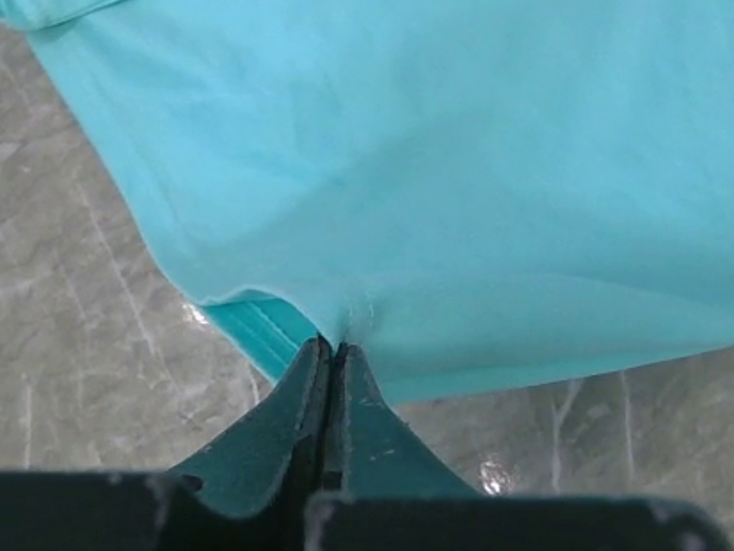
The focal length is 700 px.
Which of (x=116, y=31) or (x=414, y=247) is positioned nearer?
(x=414, y=247)

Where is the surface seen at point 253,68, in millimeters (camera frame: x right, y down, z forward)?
(-49, -89, 299)

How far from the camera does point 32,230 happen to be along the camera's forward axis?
1.010 feet

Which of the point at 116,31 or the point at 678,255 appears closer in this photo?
the point at 678,255

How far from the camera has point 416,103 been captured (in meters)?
0.289

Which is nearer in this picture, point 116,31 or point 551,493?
point 551,493

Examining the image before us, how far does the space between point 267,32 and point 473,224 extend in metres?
0.121

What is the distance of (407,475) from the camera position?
3.14 inches

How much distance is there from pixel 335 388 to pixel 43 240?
0.238 metres

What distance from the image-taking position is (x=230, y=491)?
0.239 ft

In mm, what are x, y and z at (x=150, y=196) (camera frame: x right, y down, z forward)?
(-94, -34, 303)

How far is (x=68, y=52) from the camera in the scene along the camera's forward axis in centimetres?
30.7

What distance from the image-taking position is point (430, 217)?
286 millimetres

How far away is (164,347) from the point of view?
0.302m

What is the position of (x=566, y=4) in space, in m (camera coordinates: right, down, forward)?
(0.081, -0.111, 0.283)

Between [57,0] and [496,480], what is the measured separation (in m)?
0.277

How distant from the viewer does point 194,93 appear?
30.1cm

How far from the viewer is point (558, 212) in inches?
11.10

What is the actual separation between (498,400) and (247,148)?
0.492 feet

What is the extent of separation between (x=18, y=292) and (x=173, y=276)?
0.073m

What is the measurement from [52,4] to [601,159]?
0.241m
